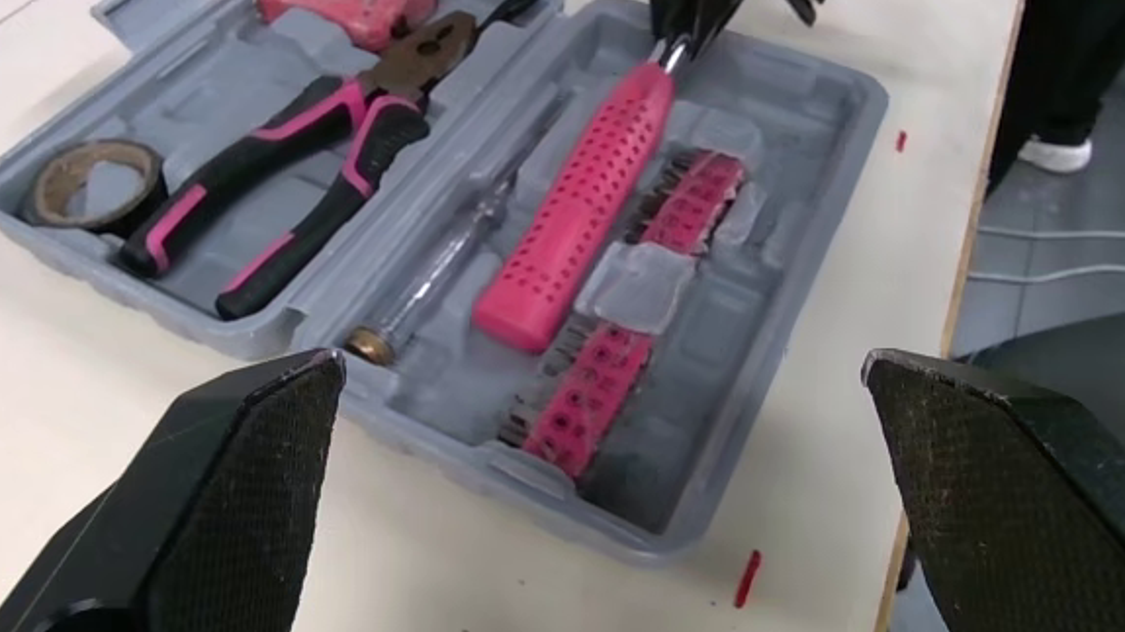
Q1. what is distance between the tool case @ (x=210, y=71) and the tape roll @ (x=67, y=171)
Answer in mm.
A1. ~65 mm

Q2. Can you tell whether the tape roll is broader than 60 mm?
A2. no

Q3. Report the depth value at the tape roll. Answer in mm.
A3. ~258 mm

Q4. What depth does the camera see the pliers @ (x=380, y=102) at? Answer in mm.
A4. ~269 mm

